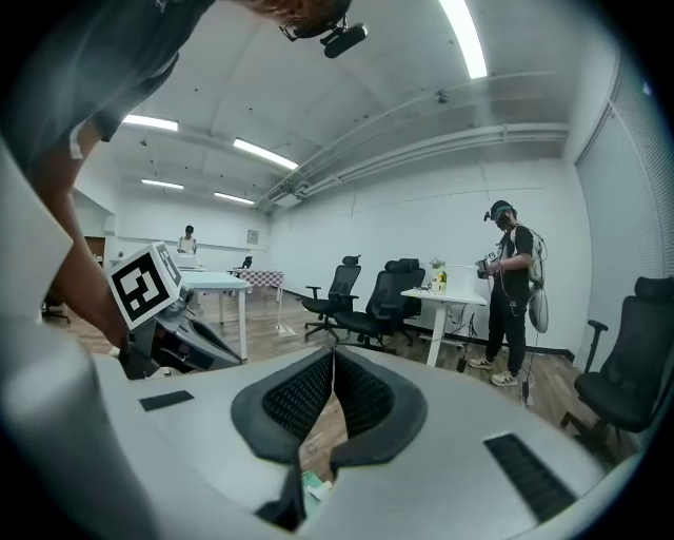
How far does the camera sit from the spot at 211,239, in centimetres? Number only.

450.0

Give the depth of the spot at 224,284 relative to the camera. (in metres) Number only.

1.171

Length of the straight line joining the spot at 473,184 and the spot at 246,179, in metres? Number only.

5.284

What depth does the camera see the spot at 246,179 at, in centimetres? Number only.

395.7

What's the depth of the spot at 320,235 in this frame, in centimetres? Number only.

387.9

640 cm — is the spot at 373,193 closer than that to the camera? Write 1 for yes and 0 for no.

1

